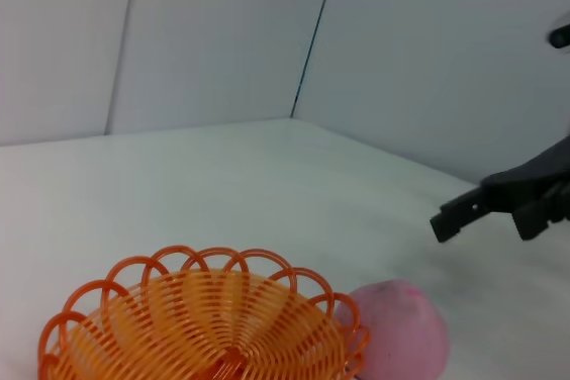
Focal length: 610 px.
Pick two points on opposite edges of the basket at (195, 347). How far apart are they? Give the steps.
Actual size ≈ 14.2 cm
Edges: (40, 337), (368, 337)
Size in pixels = 368 - 40 = 328 px
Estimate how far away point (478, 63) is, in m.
0.76
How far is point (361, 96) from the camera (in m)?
0.84
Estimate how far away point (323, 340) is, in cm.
30.4
